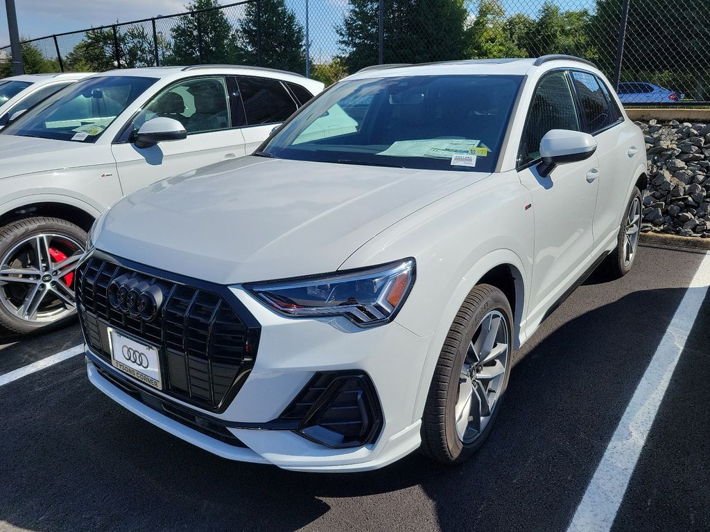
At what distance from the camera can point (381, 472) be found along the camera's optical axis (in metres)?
2.51

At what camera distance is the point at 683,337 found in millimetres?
3771

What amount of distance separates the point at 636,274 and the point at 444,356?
3.59 meters

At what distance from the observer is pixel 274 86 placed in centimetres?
544

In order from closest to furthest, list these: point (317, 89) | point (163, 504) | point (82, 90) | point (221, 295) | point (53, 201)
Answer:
point (221, 295)
point (163, 504)
point (53, 201)
point (82, 90)
point (317, 89)

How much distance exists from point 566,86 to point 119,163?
3090 millimetres

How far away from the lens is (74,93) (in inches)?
193

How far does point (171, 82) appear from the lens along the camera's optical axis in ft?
15.2

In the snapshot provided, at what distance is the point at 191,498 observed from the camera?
2.36 m

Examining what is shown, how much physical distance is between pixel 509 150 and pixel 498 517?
1627mm

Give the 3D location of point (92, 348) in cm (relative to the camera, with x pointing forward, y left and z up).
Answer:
(249, 114, -36)

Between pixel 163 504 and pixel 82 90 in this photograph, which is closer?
pixel 163 504

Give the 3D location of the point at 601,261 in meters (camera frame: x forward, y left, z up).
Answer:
(4.17, -1.79, 0.03)

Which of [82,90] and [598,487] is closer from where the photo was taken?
[598,487]

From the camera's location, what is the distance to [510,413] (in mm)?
2938

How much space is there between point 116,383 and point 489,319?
162 cm

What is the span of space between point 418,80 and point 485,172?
101cm

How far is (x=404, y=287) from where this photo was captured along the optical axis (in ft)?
6.40

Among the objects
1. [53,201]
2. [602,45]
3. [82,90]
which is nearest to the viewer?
[53,201]

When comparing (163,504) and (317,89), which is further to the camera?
(317,89)

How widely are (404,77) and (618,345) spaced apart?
2.16m

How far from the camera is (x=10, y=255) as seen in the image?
3.66 meters

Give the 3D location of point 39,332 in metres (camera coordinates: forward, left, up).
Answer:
(3.89, 2.14, -0.45)
